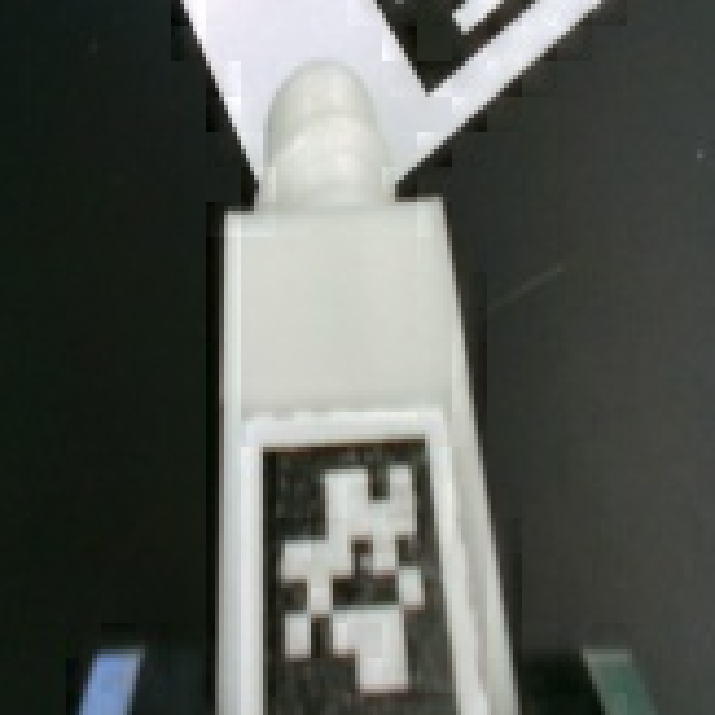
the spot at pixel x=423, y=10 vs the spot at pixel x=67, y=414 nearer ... the spot at pixel x=67, y=414
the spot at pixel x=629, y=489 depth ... 16 cm
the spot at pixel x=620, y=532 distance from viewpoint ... 16 cm
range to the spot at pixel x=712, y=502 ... 16 cm
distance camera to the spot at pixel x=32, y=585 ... 16 cm
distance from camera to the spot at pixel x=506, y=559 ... 16 cm
